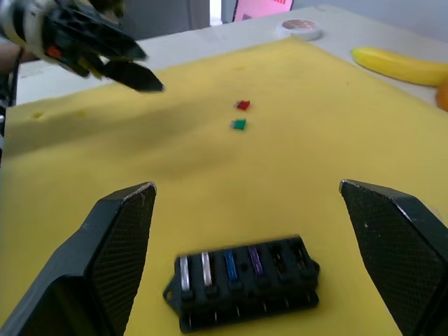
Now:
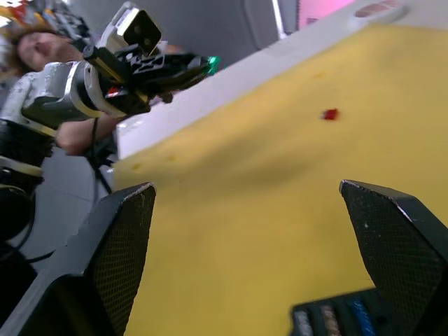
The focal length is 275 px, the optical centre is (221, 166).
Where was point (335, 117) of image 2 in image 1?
[247, 109]
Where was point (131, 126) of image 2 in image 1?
[38, 70]
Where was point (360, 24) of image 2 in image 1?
[284, 34]
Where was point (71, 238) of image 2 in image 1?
on the gripper
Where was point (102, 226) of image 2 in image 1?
on the gripper
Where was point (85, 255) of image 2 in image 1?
on the gripper
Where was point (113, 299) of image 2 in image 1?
on the gripper
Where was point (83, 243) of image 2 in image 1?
on the gripper
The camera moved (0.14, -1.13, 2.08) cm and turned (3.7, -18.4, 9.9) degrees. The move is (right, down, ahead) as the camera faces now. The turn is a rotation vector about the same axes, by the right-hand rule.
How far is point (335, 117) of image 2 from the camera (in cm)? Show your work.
Same point in image 1: (247, 109)
Lens distortion: small
With the camera's turn undone = (247, 109) rotated by (-3.7, 18.4, -9.9) degrees = (331, 112)
Shift in y = 112 - 117 = -5 px, too small to triangulate
Estimated depth ~ 34.8 cm
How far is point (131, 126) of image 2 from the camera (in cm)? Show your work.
Same point in image 1: (38, 70)
Lens distortion: small
With the camera's turn undone = (38, 70) rotated by (-3.7, 18.4, -9.9) degrees = (138, 122)
Shift in x = 138 - 131 = 7 px, too small to triangulate
Estimated depth ~ 61.3 cm
